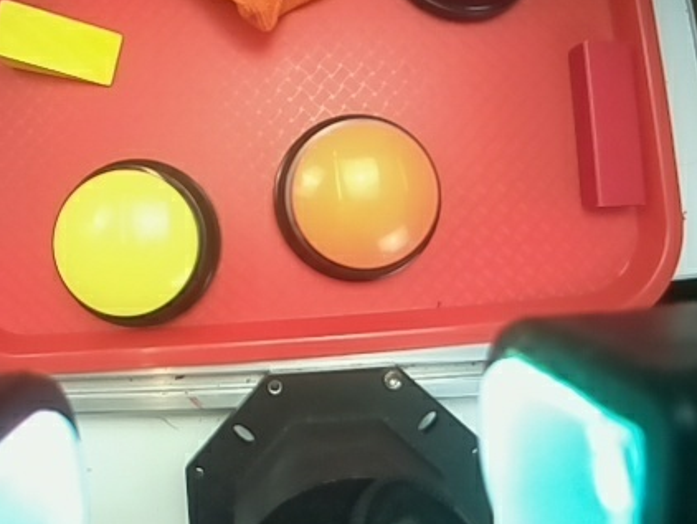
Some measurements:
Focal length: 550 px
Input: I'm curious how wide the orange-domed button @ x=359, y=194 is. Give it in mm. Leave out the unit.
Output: 82
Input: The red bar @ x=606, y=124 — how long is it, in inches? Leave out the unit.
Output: 3.6
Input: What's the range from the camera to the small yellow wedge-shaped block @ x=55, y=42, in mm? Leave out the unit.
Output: 285
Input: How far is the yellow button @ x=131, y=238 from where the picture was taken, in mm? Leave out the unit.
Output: 258
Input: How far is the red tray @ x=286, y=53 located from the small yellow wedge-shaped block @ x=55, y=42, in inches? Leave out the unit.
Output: 4.9
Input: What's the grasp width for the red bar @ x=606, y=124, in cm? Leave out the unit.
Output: 3.6
